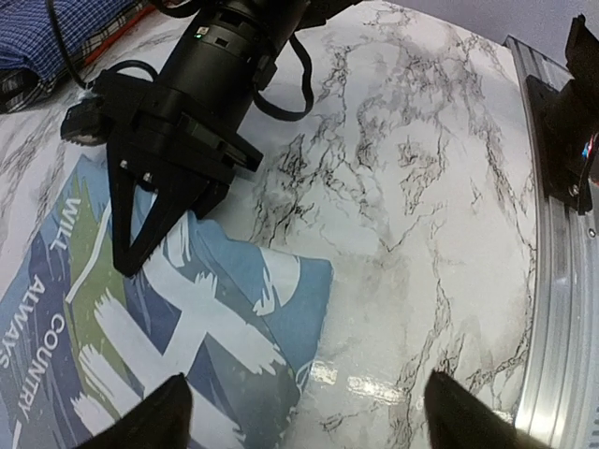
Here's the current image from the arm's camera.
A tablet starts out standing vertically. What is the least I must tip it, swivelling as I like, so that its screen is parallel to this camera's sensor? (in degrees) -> 65
